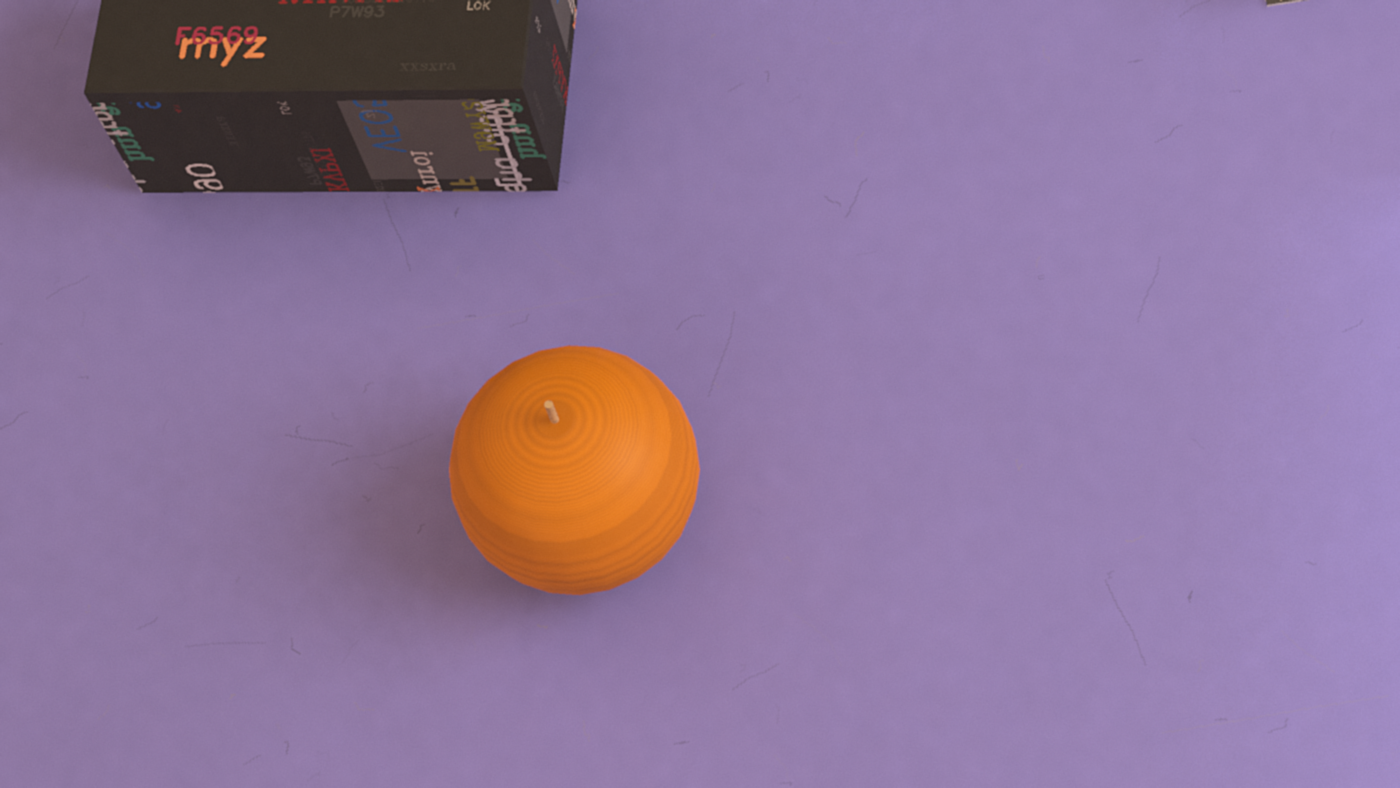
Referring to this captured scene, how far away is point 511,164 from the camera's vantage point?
0.97 meters

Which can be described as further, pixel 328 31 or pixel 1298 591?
pixel 328 31

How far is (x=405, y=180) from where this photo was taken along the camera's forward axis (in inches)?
38.69

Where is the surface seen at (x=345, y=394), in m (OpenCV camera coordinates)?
(-0.114, 0.000, 0.959)

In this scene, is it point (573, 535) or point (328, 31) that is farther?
point (328, 31)

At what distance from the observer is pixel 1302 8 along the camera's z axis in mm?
977

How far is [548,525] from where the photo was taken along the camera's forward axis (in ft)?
2.84

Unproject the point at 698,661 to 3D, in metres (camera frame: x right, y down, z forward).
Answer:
(0.000, 0.081, 0.902)

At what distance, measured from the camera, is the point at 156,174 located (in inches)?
39.01

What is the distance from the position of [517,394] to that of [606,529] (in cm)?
4.8

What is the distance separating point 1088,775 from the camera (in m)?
0.87

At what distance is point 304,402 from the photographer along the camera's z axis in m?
0.96

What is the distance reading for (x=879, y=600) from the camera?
0.90 metres

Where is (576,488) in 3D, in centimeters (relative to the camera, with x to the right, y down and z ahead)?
(-3.6, 2.7, 86.2)

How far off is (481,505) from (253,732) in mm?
108

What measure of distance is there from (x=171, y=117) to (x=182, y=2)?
3.7cm

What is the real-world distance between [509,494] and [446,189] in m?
0.16

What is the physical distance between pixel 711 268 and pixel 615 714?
15.4cm

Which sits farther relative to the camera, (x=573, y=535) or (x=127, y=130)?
(x=127, y=130)

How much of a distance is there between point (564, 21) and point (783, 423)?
6.36 inches

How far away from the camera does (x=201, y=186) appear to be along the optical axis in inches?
39.21
